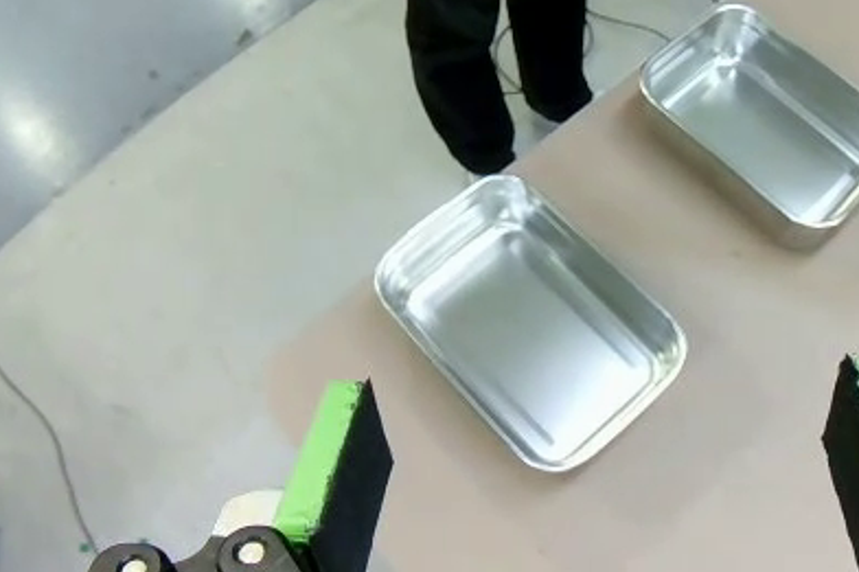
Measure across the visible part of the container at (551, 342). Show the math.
Physical size ≈ 12.9 cm
Opposite edges: (456, 387), (598, 252)
Apparent size = √((598 - 456)² + (387 - 252)²) = 196 px
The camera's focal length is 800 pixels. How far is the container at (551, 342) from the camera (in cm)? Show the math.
Distance = focal length × physical size / apparent size = 800 × 12.9 / 196 = 52.7 cm
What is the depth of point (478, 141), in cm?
146.9
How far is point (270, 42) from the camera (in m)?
1.833
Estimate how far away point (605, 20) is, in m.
1.822
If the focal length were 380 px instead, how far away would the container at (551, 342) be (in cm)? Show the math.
Distance = focal length × physical size / apparent size = 380 × 12.9 / 196 = 25.0 cm
